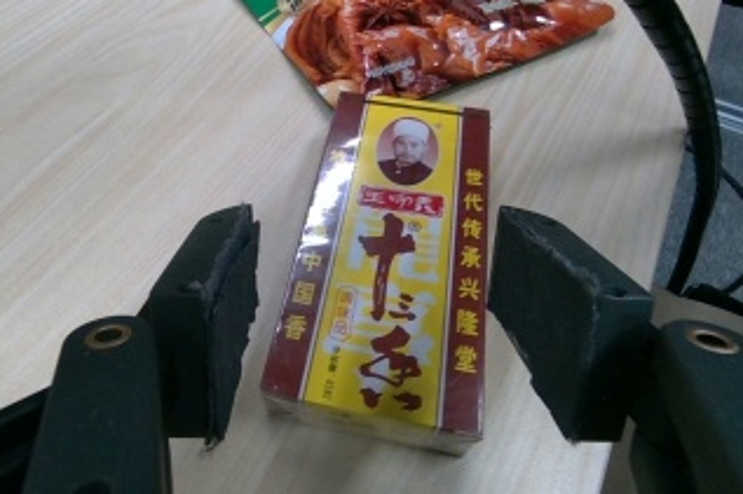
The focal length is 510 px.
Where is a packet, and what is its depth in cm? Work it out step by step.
Position in the image: (401, 15)
Edge pixels: (256, 18), (610, 18)
Size in the image = 610 − 256 = 354 px
Real size ≈ 18.2 cm
Distance from the camera = focal length × real size / size in the image = 510 × 18.2 / 354 = 26.2 cm
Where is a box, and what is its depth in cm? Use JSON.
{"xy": [376, 352], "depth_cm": 13.8}
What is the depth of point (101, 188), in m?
0.202
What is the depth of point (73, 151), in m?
0.214
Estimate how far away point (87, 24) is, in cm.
26.4
